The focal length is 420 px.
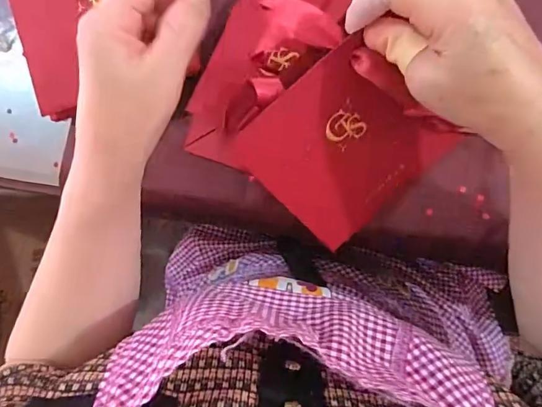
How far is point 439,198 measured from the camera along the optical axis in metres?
0.346

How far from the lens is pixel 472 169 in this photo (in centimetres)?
34.0

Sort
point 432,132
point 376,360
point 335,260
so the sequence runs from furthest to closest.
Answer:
1. point 335,260
2. point 432,132
3. point 376,360

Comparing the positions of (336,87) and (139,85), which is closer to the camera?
(139,85)

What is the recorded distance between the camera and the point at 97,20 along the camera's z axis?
8.99 inches

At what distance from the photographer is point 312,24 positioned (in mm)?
274

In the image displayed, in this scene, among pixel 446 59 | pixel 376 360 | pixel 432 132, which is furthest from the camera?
pixel 432 132

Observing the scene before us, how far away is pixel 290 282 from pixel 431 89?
0.203m

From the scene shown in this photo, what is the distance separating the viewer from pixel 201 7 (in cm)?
24.5

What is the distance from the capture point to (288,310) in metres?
0.301

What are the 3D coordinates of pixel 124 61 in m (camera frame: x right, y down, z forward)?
(-0.079, -0.077, 0.229)

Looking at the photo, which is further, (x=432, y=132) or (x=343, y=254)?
(x=343, y=254)

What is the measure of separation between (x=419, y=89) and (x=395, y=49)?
29 mm

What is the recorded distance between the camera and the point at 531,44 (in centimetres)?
21.9

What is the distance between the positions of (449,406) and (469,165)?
18.7 cm

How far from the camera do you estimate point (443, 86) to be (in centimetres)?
22.9

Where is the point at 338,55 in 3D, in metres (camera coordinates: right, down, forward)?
(0.043, -0.094, 0.268)

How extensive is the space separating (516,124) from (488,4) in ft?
0.204

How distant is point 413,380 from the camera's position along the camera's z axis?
253mm

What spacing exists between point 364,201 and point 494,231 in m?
0.106

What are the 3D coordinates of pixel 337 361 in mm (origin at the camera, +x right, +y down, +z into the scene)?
(38, 90, 240)

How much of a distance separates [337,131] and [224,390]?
181 millimetres
